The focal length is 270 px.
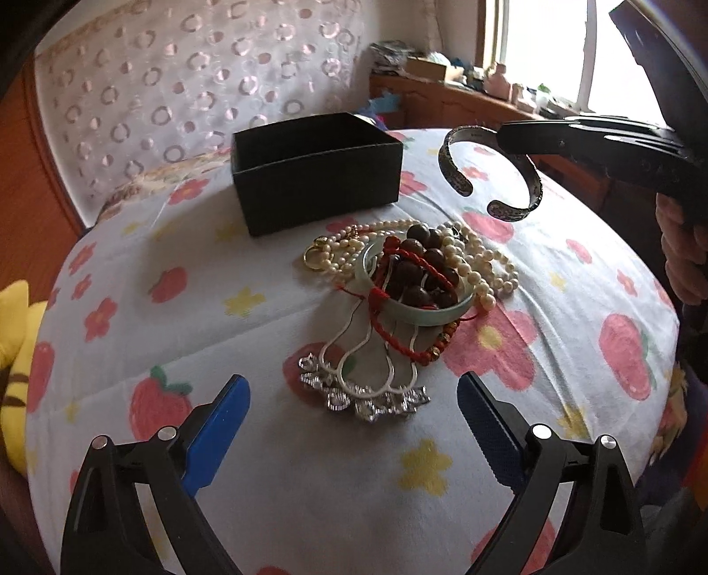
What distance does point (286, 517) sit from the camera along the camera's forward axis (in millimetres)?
88

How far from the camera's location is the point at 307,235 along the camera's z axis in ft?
0.65

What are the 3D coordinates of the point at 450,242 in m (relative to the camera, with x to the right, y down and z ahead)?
(0.056, -0.034, 0.149)

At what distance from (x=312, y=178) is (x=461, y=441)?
0.18 meters

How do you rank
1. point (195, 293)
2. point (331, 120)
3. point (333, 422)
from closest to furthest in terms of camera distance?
point (333, 422) < point (195, 293) < point (331, 120)

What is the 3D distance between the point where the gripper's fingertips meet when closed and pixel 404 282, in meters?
0.05

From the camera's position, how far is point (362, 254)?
15.6cm

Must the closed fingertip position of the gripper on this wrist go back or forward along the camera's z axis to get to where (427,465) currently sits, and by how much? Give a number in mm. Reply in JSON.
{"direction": "back", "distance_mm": 28}

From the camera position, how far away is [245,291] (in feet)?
0.54

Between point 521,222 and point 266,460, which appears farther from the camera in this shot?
point 521,222

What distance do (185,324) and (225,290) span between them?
0.04m

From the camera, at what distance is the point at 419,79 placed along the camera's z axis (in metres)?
1.31

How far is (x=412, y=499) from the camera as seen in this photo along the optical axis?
93mm

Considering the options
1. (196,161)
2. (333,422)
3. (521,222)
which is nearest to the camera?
(333,422)

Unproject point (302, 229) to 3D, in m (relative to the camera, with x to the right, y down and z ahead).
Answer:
(-0.039, -0.055, 0.203)

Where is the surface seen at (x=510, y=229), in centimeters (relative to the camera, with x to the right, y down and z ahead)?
(14.0, -6.4, 20.8)

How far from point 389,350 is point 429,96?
72.14 inches

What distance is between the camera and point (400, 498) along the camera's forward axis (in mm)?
94

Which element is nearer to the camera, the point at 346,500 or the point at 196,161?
the point at 346,500

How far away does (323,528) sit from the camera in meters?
0.09

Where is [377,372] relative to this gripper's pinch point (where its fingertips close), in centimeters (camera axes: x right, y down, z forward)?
(1.2, 0.1, 0.2)

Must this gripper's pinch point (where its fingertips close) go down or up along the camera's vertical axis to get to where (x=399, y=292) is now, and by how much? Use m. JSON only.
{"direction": "up", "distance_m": 0.039}

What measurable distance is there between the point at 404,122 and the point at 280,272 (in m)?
1.95

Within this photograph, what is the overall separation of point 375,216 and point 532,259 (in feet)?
0.44

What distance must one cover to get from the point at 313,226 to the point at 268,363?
116 millimetres

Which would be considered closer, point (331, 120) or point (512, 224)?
point (512, 224)

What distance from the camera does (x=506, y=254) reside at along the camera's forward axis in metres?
0.19
